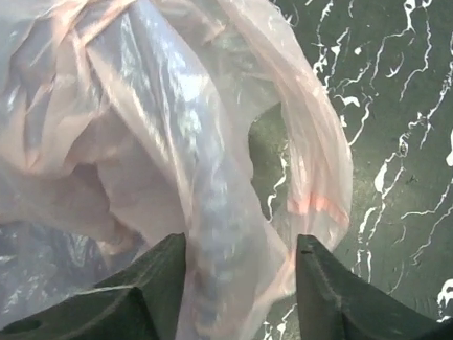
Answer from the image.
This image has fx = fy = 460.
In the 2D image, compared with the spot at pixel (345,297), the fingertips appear higher.
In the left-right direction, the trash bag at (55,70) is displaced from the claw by 63 millimeters left.
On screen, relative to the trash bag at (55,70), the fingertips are lower.
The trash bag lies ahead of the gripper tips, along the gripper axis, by 52 millimeters.
